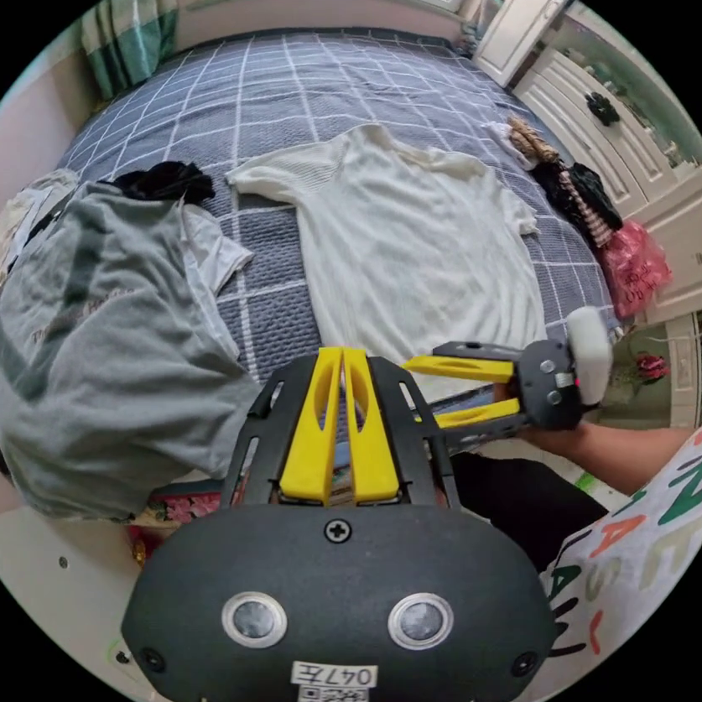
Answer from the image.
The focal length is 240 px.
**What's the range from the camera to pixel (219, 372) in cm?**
The distance from the camera to pixel (219, 372) is 30.8cm.

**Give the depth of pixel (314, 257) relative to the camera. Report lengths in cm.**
Pixel (314, 257) appears at a camera distance of 37.9cm.

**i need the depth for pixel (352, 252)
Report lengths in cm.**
Measured from the camera, pixel (352, 252) is 39.5cm away.

